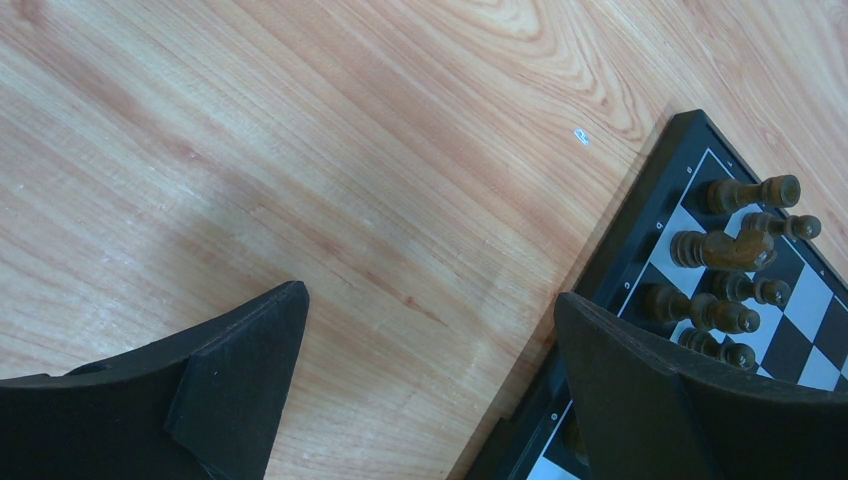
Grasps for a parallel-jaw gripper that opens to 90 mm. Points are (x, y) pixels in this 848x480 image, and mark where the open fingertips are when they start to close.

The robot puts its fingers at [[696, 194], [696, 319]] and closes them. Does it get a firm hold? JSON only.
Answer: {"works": false, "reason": "blocked"}

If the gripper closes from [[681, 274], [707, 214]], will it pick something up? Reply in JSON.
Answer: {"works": true}

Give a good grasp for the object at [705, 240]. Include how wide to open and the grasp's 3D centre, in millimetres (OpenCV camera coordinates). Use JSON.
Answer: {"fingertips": [[699, 211], [703, 286]], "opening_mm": 33, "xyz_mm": [119, 2, 188]}

